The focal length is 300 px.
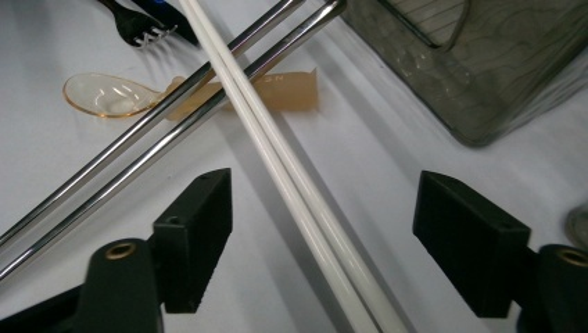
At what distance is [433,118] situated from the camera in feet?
0.483

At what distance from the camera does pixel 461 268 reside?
2.93 inches

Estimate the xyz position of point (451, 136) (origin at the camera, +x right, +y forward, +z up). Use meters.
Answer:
(0.075, 0.142, 0.015)

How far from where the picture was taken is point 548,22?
85mm

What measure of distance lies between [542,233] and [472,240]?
7.7 cm

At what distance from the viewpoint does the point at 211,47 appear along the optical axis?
0.465 ft

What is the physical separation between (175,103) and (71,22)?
12.9 cm

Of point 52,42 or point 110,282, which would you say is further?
point 52,42

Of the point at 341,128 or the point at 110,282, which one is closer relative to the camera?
the point at 110,282

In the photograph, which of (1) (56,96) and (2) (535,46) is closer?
(2) (535,46)

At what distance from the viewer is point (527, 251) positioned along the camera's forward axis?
6.3 centimetres

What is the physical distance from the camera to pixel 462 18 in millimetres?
108

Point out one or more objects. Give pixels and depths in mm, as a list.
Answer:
- metal chopsticks (180, 132): 135 mm

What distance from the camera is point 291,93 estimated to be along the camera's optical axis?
145mm

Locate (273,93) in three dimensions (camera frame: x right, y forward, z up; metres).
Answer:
(-0.009, 0.146, 0.036)

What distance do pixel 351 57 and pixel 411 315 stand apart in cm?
13.1

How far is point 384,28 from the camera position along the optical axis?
0.487 feet

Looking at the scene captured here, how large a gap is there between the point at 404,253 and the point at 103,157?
13.9cm
